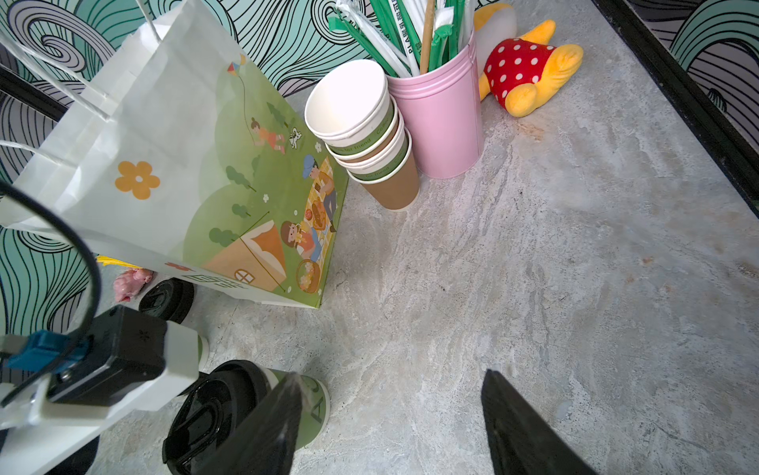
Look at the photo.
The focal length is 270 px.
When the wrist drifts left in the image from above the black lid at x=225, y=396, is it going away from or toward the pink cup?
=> away from
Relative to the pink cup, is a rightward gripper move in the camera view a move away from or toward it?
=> toward
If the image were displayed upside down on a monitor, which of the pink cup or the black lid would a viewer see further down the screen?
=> the pink cup
